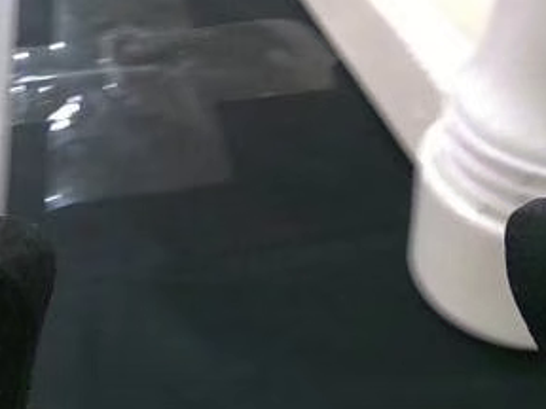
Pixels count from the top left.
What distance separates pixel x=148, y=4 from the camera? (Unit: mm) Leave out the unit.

352

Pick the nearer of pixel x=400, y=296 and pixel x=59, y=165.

pixel x=400, y=296

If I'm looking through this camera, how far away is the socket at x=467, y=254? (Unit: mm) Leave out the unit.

199

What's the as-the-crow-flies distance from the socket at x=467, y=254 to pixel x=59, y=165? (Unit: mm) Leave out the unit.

141

